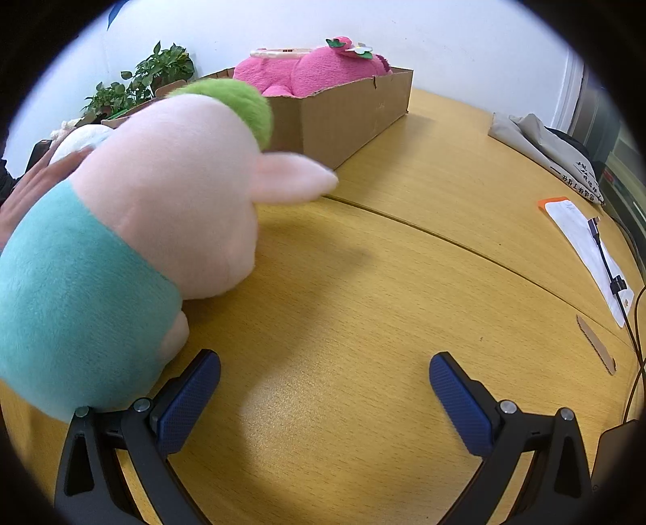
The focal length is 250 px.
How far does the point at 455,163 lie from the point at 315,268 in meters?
0.236

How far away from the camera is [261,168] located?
0.339 ft

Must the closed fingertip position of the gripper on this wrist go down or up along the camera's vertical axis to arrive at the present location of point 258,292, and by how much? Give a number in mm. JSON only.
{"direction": "up", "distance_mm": 29}

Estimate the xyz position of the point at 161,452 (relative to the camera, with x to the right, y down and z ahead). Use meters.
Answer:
(-0.048, 0.051, 0.048)

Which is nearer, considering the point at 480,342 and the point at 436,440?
the point at 436,440

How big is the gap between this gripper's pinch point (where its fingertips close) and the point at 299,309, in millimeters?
26

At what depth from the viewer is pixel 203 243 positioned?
0.290 ft

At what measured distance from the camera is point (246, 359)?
119 millimetres

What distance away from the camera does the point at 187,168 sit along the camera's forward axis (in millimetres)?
74

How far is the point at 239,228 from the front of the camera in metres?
0.102

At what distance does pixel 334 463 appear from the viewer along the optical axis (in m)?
0.089

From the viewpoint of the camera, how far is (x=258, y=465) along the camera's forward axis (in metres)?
0.087

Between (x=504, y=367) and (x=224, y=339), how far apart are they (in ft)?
0.530

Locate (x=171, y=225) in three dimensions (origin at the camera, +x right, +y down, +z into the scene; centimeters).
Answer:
(-5.4, -1.9, 7.5)

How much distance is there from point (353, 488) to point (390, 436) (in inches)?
1.20

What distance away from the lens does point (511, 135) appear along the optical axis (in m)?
0.331

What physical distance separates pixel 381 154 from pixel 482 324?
21.0 centimetres

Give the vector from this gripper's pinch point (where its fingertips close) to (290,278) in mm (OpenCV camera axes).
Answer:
(-21, -37, 19)

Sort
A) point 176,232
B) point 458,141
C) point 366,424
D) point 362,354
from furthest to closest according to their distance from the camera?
point 458,141 → point 362,354 → point 366,424 → point 176,232

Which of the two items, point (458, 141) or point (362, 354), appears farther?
point (458, 141)

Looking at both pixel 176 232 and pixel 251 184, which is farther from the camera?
pixel 251 184

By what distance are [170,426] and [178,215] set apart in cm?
7.3

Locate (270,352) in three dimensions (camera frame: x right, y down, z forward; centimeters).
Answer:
(-2.7, 3.7, 12.1)

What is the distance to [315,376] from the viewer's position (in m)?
0.114

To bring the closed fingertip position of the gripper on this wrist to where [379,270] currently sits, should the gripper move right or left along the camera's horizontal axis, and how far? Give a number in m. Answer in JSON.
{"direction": "right", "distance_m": 0.034}

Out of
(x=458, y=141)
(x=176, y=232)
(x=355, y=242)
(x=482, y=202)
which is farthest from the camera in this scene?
(x=458, y=141)

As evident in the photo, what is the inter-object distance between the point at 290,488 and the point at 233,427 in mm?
40
